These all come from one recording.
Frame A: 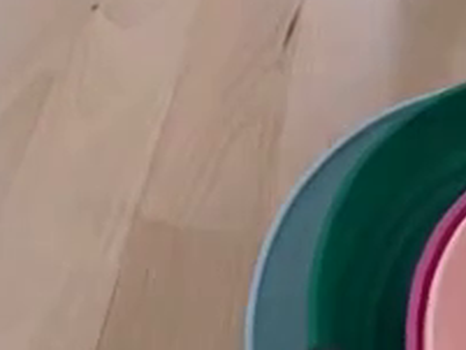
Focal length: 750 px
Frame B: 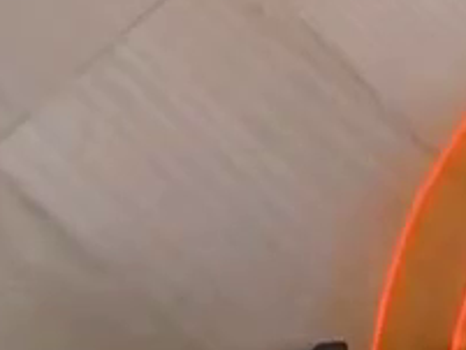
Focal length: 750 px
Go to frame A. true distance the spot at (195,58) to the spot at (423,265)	6 inches
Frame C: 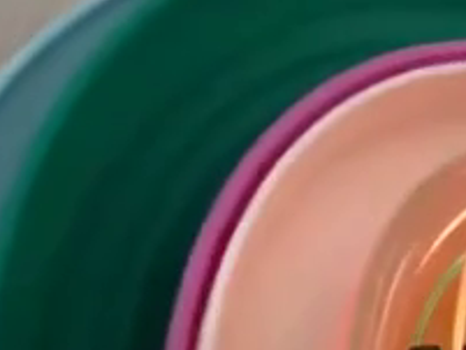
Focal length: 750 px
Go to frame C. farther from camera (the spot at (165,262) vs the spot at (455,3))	The spot at (455,3)
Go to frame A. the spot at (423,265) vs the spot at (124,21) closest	The spot at (423,265)
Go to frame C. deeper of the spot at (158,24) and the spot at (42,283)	The spot at (158,24)
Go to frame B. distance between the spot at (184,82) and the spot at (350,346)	2 inches
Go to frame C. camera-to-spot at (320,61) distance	6 inches
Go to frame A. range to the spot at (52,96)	13 inches
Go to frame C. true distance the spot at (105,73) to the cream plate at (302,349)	2 inches
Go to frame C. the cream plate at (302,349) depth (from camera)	5 inches
